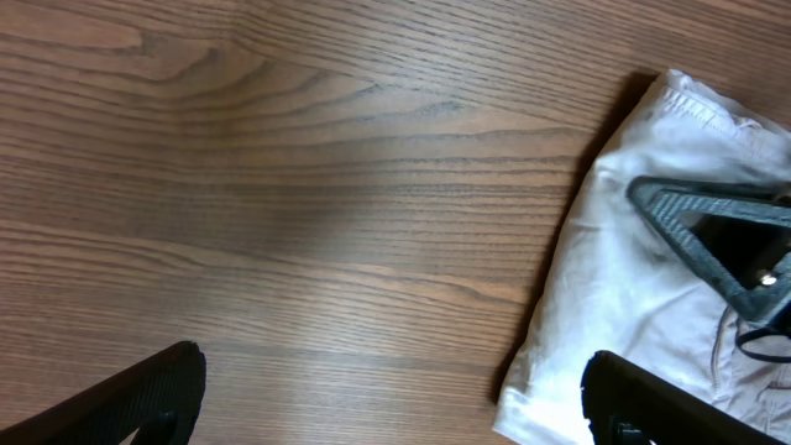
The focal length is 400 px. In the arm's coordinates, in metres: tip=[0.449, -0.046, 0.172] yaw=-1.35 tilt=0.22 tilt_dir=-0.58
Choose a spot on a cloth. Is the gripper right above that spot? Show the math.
Cloth: at (627, 304)
Spot straight below the gripper: (352, 194)
Gap right in the picture ≈ 0.191 m
Gap up in the picture ≈ -0.078 m
Picture right, in the arm's axes = (cos(yaw), sin(yaw)) = (cos(-1.35), sin(-1.35)) = (0.219, -0.976)
Picture up, in the arm's axes = (-sin(yaw), cos(yaw)) = (0.976, 0.219)
Move = gap right × picture right + gap up × picture up = 0.191 × (0.219, -0.976) + (-0.078) × (0.976, 0.219) = (-0.034, -0.203) m
Goal = tip + move = (0.449, -0.046) + (-0.034, -0.203) = (0.415, -0.249) m
Distance to move = √((-0.034)² + (-0.203)²) = 0.206 m
Lined up (within 0.02 m)? 0.206 ≥ 0.02, so no
